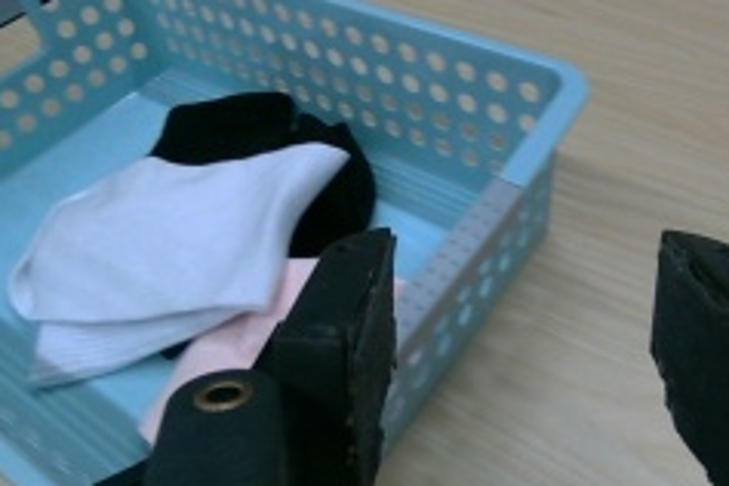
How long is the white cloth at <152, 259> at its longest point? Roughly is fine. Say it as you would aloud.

fourteen centimetres

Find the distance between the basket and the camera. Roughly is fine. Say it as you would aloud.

thirty-eight centimetres

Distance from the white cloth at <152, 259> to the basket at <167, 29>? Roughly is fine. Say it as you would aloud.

eighteen centimetres

